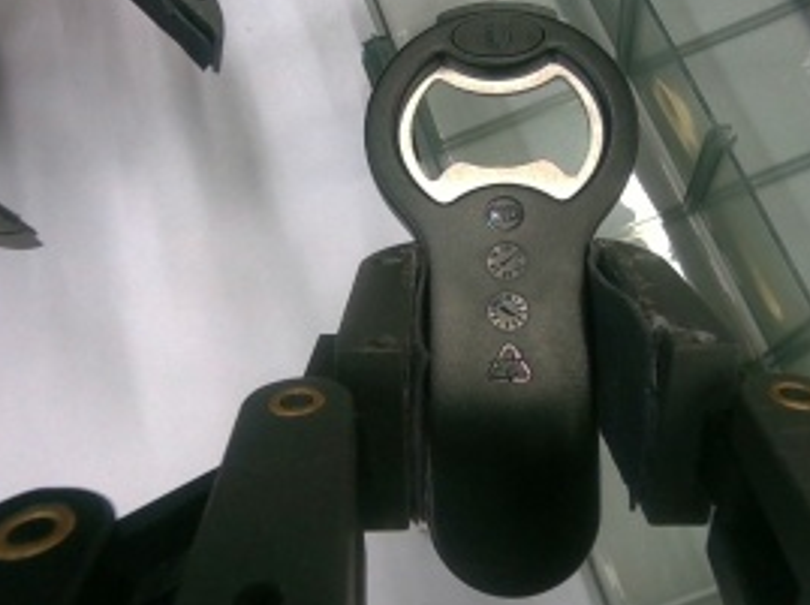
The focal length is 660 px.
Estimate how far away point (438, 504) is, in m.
0.087
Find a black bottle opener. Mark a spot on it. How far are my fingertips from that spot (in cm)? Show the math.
Where the fingertips would meet: at (511, 350), depth ≈ 11.2 cm
Black bottle opener: at (501, 221), depth ≈ 9.2 cm
Forward = object depth − fingertip depth = 9.2 − 11.2 = -2.0 cm
Right of the fingertips ≈ -0.3 cm
Down from the fingertips ≈ -1.9 cm
Total distance = √(forward² + right² + down²) = √((-2.0)² + (-0.3)² + (-1.9)²) = 2.8 cm
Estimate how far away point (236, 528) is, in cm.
5.5
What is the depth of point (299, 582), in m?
0.050
